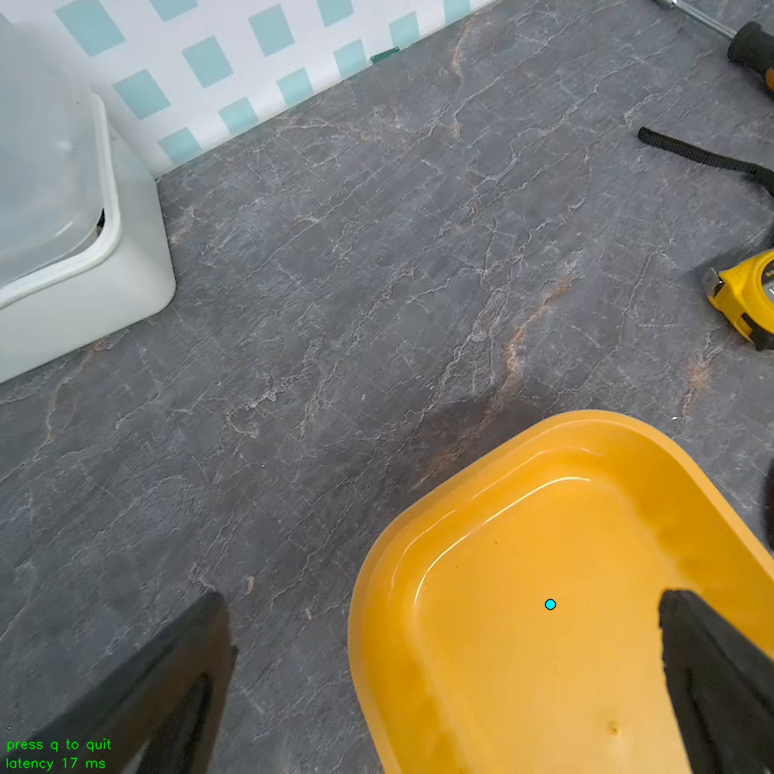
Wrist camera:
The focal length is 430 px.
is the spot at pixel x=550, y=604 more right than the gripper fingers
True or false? True.
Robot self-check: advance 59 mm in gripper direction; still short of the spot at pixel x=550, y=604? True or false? True.
